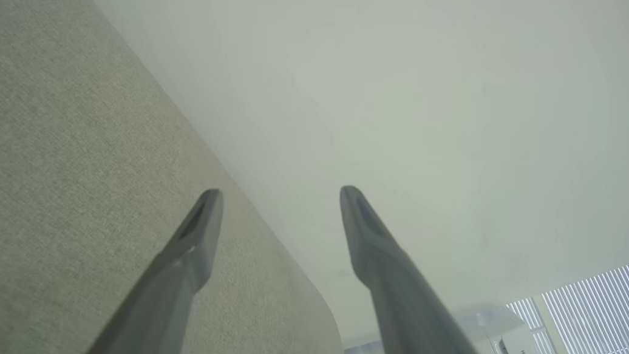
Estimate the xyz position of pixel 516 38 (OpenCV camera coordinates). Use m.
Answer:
(0.385, -0.265, 0.581)

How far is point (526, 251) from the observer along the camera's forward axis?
98.8 cm

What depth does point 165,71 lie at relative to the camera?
1.697 ft

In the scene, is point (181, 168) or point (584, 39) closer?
point (181, 168)

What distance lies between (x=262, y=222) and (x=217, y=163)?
0.417ft

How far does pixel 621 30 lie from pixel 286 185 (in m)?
0.756

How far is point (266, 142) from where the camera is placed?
24.92 inches

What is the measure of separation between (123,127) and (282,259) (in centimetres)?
33.1

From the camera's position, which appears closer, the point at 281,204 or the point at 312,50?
the point at 312,50

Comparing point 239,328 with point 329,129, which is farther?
point 329,129

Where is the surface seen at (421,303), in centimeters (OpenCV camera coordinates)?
(2.3, 2.7, 6.6)

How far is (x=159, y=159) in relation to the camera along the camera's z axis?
29.4 centimetres

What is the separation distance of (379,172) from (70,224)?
63.4cm

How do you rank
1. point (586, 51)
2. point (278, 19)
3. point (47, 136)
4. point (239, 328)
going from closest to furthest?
point (47, 136)
point (239, 328)
point (278, 19)
point (586, 51)

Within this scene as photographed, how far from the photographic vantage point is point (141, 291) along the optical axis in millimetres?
67

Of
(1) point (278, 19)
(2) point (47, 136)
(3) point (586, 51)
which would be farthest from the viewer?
(3) point (586, 51)

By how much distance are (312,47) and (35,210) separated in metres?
0.483

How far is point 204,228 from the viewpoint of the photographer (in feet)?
0.281

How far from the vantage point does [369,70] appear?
22.86 inches

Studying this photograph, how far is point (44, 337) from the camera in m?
0.141

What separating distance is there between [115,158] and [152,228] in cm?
6.5

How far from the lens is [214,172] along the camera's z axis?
1.315 feet

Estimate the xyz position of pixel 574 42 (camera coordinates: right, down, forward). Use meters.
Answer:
(0.515, -0.267, 0.601)
